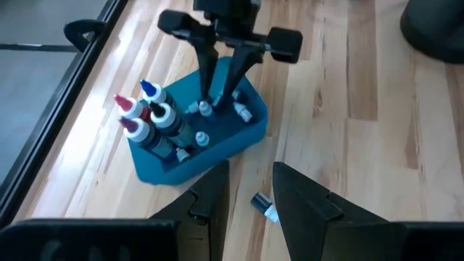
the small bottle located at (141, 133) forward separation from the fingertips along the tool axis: 6.7 in
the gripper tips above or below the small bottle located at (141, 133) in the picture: below
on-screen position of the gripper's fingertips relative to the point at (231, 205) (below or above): above
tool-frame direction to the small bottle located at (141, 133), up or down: down
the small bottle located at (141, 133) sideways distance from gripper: 4.9 in to the left
